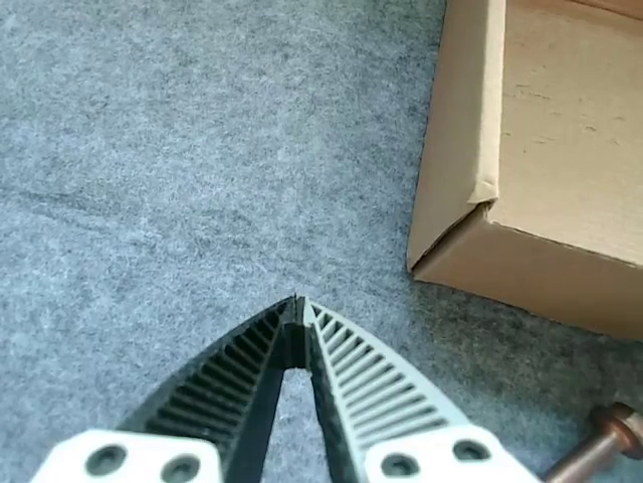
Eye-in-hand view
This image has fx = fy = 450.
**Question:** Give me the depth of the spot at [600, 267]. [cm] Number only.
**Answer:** 12.7

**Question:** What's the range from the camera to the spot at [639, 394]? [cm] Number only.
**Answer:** 17.3

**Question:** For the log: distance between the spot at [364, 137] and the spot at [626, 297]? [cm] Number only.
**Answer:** 11.5

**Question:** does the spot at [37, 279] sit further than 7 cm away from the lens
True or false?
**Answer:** true

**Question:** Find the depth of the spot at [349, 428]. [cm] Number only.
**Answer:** 8.2

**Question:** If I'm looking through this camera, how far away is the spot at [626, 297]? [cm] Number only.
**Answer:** 14.1

